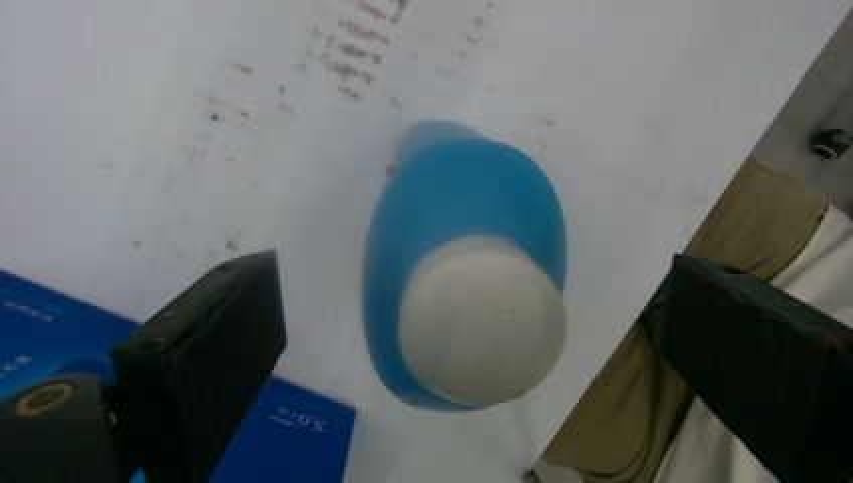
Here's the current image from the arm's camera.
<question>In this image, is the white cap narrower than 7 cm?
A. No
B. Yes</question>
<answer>B.</answer>
